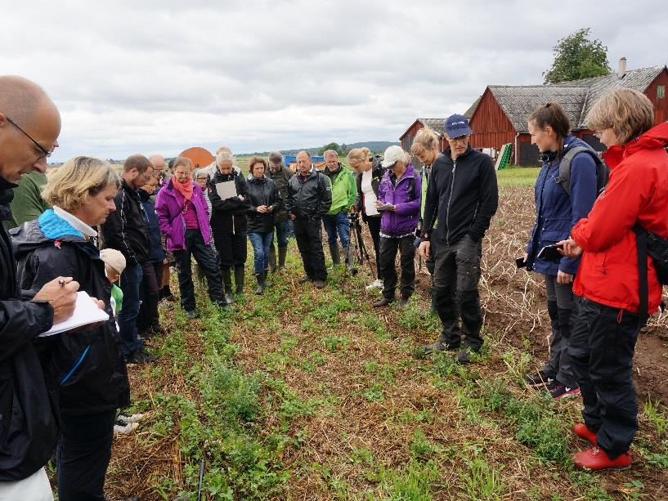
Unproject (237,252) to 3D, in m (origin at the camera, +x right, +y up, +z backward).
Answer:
(-1.62, -0.03, -7.53)

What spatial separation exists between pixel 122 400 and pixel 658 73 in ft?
149

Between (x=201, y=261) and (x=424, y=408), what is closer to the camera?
(x=424, y=408)

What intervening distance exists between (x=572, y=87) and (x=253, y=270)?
42.5m

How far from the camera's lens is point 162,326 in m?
6.38

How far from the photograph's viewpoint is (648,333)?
4.62 meters

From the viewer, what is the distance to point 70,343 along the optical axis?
2.10 metres

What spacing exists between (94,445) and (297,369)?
254cm

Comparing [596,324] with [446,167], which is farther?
[446,167]

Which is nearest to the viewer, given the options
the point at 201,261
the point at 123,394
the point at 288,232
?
the point at 123,394

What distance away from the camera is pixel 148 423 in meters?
3.97

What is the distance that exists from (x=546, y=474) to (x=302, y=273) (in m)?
6.26

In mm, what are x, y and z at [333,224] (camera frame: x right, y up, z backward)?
(-10, 513, -8671)

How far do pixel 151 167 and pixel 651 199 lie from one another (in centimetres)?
494

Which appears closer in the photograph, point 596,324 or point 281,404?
point 596,324

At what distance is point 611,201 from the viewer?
260cm

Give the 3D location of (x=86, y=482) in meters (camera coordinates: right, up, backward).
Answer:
(-1.34, -1.26, -2.44)

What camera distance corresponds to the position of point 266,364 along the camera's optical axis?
4.95m

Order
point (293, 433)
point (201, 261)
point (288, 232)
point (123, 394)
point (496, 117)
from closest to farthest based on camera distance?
point (123, 394)
point (293, 433)
point (201, 261)
point (288, 232)
point (496, 117)

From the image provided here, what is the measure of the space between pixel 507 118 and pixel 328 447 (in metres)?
38.5

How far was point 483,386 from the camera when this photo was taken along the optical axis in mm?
3981

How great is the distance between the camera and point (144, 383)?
4.74 metres

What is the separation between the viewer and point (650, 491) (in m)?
2.79
